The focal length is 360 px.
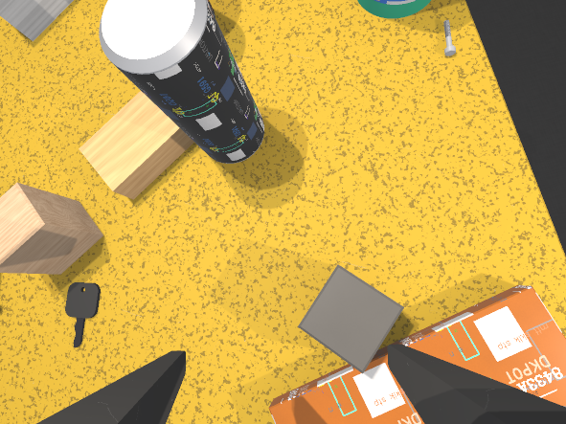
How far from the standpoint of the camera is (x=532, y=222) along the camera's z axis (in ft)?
0.793

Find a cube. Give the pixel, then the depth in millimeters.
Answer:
[350, 318], 206 millimeters

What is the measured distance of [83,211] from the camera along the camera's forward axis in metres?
0.290

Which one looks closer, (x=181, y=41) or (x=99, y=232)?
(x=181, y=41)

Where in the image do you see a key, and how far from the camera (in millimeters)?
(81, 305), 277 millimeters

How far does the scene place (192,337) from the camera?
0.859ft

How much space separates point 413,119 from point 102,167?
0.775 ft

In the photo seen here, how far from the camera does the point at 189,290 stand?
0.269 meters

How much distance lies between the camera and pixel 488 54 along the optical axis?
1117 mm

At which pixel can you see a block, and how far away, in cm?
[135, 146], 26.7 cm

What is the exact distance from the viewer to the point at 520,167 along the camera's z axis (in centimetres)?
24.9

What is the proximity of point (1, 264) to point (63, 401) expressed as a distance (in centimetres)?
11.7

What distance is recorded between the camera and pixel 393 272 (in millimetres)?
249

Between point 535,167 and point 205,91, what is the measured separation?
1.145 m

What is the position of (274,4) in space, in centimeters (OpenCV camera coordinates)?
(-0.7, -17.8, 30.5)

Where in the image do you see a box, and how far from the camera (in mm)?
[465,339], 216 mm

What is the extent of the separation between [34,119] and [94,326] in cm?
19.7

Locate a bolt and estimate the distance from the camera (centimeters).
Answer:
(449,47), 26.6 centimeters

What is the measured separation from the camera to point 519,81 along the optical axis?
1087 mm

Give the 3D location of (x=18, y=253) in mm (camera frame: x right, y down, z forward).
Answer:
(-174, 27, 232)

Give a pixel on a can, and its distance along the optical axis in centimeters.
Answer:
(182, 64), 15.8 centimeters

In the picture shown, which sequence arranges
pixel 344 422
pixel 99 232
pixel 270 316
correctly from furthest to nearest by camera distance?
1. pixel 99 232
2. pixel 270 316
3. pixel 344 422

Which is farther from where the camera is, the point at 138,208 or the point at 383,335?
the point at 138,208
